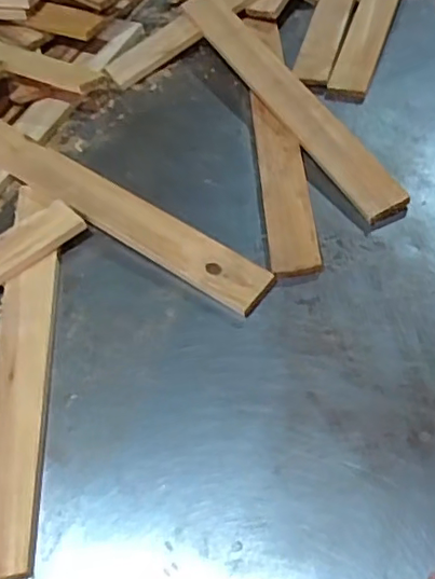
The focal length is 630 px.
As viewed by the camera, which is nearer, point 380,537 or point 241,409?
point 380,537

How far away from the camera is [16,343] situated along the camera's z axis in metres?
0.72

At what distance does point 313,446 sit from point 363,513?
76 mm

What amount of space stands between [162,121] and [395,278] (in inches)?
17.06

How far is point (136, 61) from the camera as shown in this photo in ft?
3.17

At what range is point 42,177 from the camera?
2.839 feet

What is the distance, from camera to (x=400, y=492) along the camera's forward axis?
1.912ft

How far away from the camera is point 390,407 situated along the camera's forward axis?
2.062 feet

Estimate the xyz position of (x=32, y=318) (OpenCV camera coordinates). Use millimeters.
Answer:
(-210, 30, 759)

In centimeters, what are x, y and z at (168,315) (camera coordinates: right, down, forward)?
(-5.4, 2.8, 74.2)

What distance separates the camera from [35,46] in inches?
40.59

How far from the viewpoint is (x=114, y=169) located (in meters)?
0.87

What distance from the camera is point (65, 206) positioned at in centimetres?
81.8

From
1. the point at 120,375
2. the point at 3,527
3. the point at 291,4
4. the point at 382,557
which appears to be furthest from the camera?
the point at 291,4

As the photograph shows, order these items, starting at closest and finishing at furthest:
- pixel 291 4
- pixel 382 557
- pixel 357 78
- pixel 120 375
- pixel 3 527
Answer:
pixel 382 557 → pixel 3 527 → pixel 120 375 → pixel 357 78 → pixel 291 4

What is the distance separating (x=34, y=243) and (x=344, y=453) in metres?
0.44

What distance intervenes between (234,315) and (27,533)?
28.6 centimetres

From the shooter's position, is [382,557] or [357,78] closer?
[382,557]

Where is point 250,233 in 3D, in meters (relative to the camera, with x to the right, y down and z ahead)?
(0.043, -0.071, 0.783)

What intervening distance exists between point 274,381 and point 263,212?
0.698 feet

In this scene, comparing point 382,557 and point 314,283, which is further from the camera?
point 314,283

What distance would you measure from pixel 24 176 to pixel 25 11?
33.6 cm

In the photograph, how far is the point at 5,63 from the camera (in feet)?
3.07
